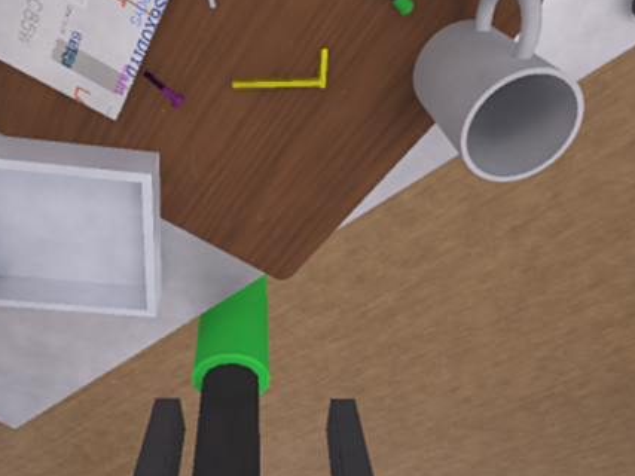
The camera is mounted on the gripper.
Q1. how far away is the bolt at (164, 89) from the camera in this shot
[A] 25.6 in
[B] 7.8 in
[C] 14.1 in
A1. [C] 14.1 in

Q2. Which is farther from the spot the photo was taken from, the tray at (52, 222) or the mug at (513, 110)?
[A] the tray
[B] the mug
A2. [A] the tray

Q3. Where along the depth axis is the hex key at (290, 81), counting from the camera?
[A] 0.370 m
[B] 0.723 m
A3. [A] 0.370 m

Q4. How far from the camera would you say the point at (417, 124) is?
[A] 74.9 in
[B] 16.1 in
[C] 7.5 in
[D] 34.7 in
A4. [B] 16.1 in

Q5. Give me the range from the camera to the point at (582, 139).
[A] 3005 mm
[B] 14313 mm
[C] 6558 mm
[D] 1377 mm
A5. [D] 1377 mm

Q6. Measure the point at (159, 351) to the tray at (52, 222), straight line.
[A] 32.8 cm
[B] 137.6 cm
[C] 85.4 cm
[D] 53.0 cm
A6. [B] 137.6 cm

